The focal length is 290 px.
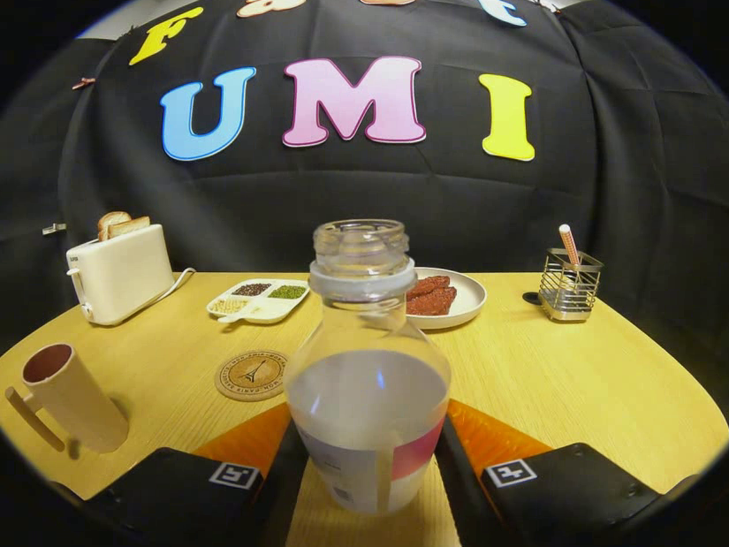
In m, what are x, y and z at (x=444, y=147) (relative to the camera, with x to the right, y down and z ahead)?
(0.185, -0.345, 0.608)

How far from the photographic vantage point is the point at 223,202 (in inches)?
26.09

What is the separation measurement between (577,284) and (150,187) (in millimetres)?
1019

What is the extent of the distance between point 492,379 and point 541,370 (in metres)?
0.059

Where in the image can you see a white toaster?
(120, 274)

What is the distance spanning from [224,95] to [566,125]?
93.6 cm

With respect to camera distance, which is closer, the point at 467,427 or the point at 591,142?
the point at 467,427

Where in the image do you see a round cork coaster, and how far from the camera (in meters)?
(253,376), 0.261 meters

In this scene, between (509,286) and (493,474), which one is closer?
(493,474)

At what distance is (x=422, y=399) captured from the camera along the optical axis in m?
0.086

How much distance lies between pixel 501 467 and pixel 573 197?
847mm

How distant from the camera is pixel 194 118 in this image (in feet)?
1.892

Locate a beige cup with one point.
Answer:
(72,397)

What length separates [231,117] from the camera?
1.910 feet

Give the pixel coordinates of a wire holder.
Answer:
(569, 285)

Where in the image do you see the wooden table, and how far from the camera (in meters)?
(580, 384), 0.210 meters

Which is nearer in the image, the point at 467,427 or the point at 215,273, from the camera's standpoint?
the point at 467,427

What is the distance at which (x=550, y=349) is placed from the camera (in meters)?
0.278

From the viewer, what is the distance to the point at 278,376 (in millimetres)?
259

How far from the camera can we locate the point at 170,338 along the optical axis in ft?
1.138

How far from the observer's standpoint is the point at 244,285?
0.513 meters

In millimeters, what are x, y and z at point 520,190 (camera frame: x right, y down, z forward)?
(394, -247, 636)
